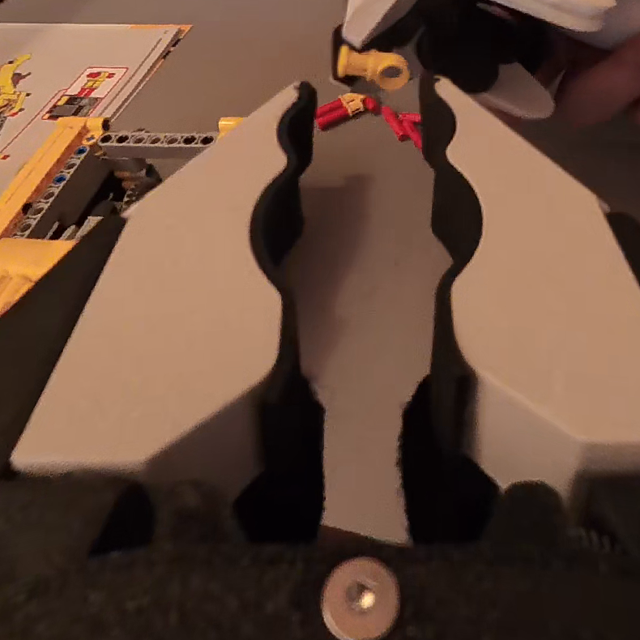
Verify: the table at pixel (272, 10) has smaller depth from the camera than the small yellow pin at pixel (370, 65). (yes/no)
=> No.
What's the spatial distance between the table at pixel (272, 10) and the small yellow pin at pixel (370, 65)? Use millimetres.
=> 285 mm.
Give me the depth of the grey holed beam at pixel (160, 139). Use millimetres.
=> 267 mm.
what depth is the spot at pixel (294, 66) at
Use millimetres.
=> 342 mm.
What's the range from the camera to the spot at pixel (303, 402)? Use millimetres.
=> 231 mm.
Find the real distance, not the image one, between the spot at pixel (91, 288) and the spot at pixel (294, 66). Use millimetres.
=> 290 mm.
Depth to the spot at pixel (91, 288), please. Use millimetres.
=> 87 mm.
How far away does the spot at pixel (493, 486) sit from the point where this was shot? Use millimetres.
=> 203 mm.
